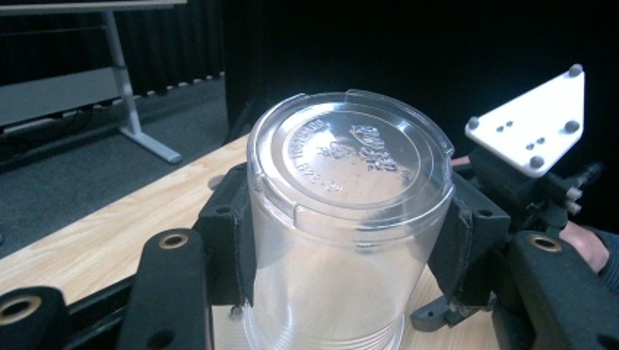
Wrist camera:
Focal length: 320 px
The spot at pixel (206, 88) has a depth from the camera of 248.4 centimeters.
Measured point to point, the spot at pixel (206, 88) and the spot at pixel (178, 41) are 39.4 centimeters apart.
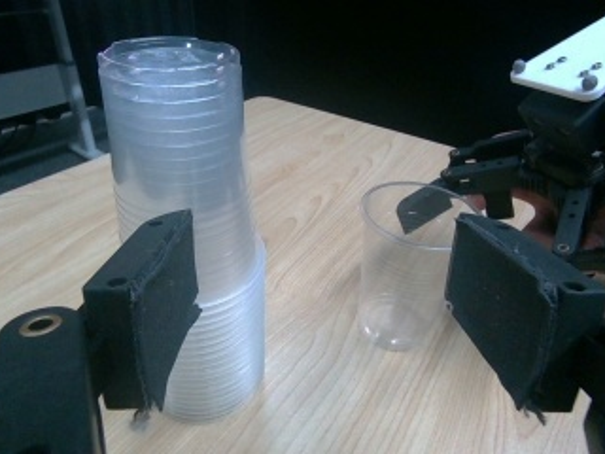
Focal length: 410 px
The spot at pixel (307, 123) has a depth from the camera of 59.7 centimeters.
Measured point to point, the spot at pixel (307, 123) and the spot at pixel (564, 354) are 55.6 centimeters apart.
